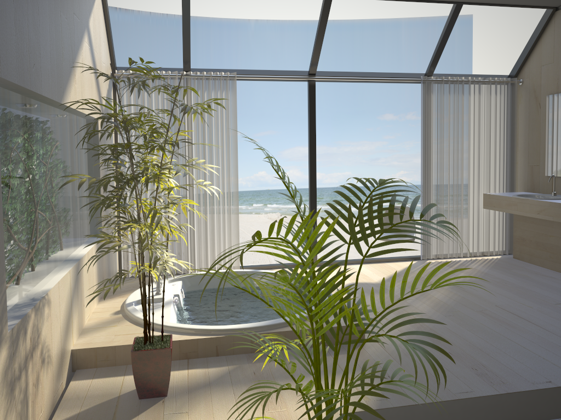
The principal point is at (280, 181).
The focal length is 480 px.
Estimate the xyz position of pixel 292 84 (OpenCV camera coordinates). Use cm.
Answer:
(40, -310, 1558)

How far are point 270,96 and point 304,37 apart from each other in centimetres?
217

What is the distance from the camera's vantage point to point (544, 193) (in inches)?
210

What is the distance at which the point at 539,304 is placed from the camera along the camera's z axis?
3.96 m

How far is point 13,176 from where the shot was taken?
2.08 metres

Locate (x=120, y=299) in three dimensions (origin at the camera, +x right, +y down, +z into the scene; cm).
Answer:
(-126, 94, 381)

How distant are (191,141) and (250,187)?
1067 cm

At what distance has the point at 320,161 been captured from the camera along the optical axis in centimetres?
1576

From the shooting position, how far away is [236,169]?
504 centimetres

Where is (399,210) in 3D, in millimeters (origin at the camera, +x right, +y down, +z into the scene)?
(1284, 324, 5250)

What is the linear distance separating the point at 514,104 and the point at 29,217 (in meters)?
5.26

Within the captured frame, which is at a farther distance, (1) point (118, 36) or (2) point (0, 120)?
(1) point (118, 36)

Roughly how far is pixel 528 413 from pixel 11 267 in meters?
2.62

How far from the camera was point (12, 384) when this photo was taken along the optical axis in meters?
1.88

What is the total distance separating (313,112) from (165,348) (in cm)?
339

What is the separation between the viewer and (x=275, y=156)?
15.7m

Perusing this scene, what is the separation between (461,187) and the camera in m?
5.58

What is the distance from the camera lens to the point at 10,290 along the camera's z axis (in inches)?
79.4

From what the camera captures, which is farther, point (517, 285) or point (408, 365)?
point (517, 285)

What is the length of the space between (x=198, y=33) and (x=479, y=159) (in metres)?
11.4

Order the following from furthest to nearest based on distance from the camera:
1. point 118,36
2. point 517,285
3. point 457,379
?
point 118,36 > point 517,285 > point 457,379

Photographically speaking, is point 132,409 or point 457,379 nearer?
point 132,409

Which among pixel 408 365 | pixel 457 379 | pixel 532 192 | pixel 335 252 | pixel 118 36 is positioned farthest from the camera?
pixel 335 252
